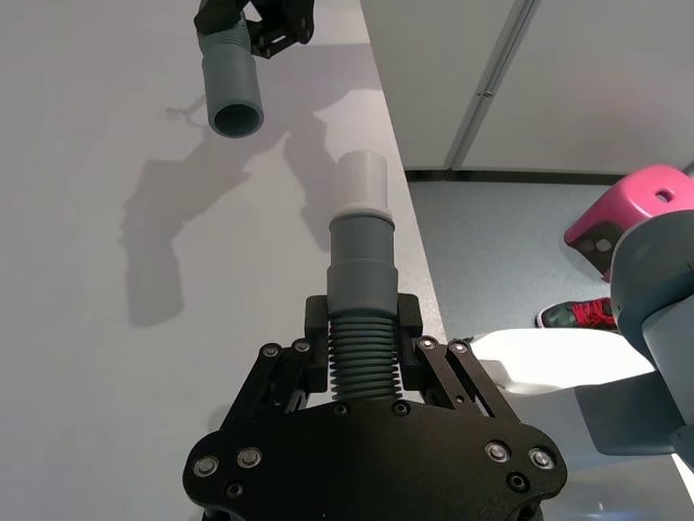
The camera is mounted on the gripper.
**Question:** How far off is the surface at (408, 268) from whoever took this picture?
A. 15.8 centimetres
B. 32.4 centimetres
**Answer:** B. 32.4 centimetres

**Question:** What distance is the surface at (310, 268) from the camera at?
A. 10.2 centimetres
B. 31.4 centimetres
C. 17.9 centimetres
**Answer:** B. 31.4 centimetres

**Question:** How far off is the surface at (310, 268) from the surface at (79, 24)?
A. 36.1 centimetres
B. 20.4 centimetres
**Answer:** A. 36.1 centimetres

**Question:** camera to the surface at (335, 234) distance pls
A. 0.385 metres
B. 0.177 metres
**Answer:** B. 0.177 metres

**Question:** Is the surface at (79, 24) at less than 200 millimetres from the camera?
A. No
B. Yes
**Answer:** A. No

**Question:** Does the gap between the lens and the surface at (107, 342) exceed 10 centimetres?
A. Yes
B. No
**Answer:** A. Yes

